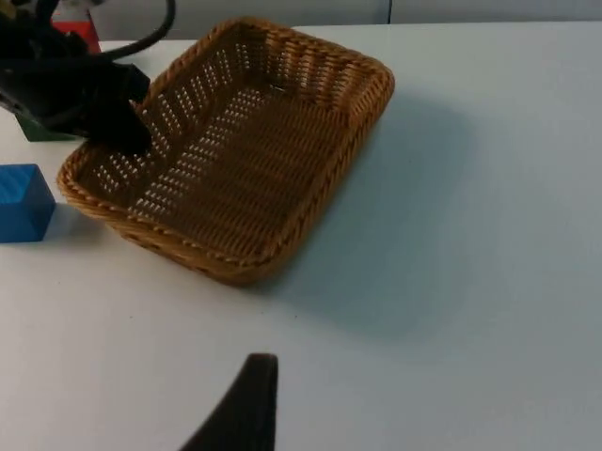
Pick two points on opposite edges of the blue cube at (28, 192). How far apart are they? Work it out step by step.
True span ~ 6.8 cm
Edges: (28, 164), (28, 241)
Span in the image = 241 - 164 = 77 px
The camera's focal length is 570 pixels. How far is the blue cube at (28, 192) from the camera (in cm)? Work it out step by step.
Distance from the camera = focal length * true span / span in the image = 570 * 6.8 / 77 = 50.3 cm
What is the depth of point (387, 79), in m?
0.55
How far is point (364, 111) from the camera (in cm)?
54.4
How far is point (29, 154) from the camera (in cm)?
60.1
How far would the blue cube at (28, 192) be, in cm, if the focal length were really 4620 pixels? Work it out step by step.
Distance from the camera = focal length * true span / span in the image = 4620 * 6.8 / 77 = 408.0 cm
